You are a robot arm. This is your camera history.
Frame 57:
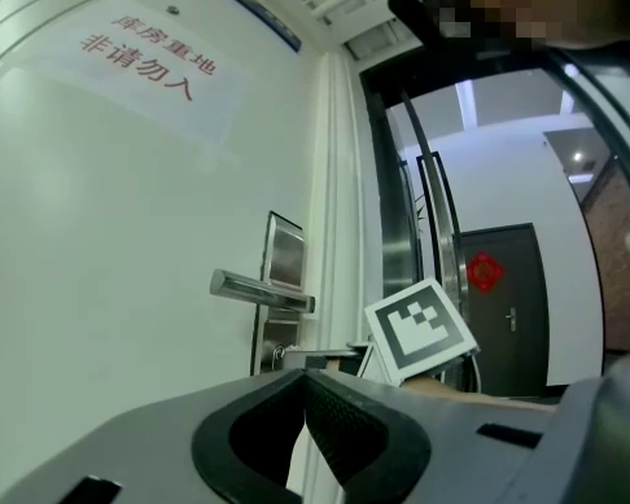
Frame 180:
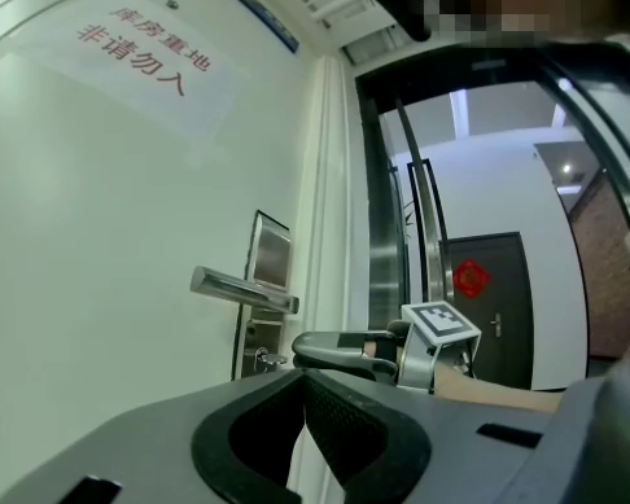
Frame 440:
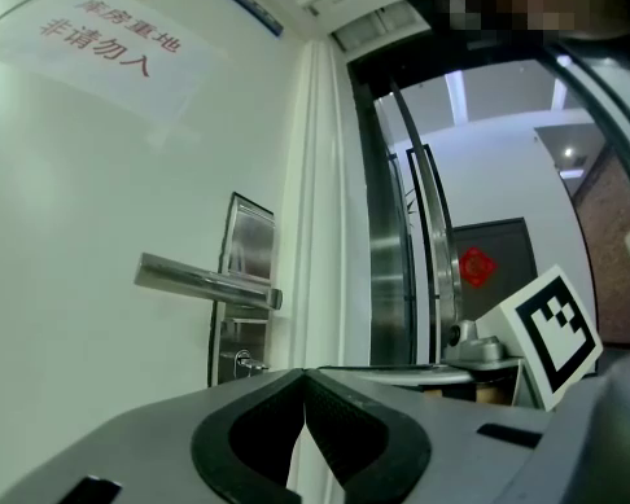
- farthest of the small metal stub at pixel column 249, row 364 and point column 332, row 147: point column 332, row 147
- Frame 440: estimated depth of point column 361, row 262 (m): 0.483
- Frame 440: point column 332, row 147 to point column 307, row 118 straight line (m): 0.081
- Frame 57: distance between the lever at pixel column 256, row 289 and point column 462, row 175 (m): 2.911
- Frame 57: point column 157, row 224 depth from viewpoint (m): 0.160
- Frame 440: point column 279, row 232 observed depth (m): 0.289
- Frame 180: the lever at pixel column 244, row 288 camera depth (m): 0.168
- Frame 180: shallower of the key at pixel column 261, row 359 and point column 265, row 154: key at pixel column 261, row 359
